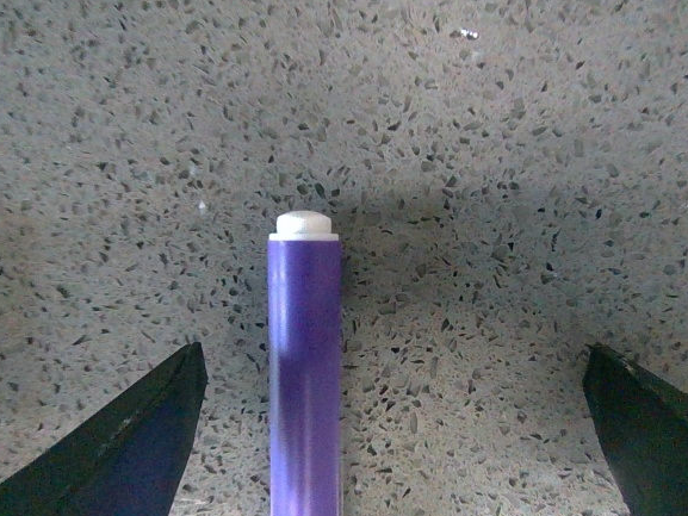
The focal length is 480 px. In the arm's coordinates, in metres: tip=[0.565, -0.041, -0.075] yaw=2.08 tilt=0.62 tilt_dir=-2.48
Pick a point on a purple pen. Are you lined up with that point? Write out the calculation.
Purple pen: at (303, 247)
Going straight down, the gripper lands at: (388, 360)
Offset right in the image ≈ -0.017 m
Offset up in the image ≈ 0.023 m
Image right, in the arm's axes = (cos(yaw), sin(yaw)) = (cos(2.08), sin(2.08)) = (-0.487, 0.873)
Image up, in the arm's axes = (-sin(yaw), cos(yaw)) = (-0.873, -0.487)
Move = offset right · image right + offset up · image up = -0.017 · (-0.487, 0.873) + 0.023 · (-0.873, -0.487) = (-0.012, -0.026) m
New position = tip + move = (0.565, -0.041) + (-0.012, -0.026) = (0.553, -0.067) m
Length of the move = √((-0.012)² + (-0.026)²) = 0.029 m
Lined up (within 0.02 m)? 0.029 ≥ 0.02, so no
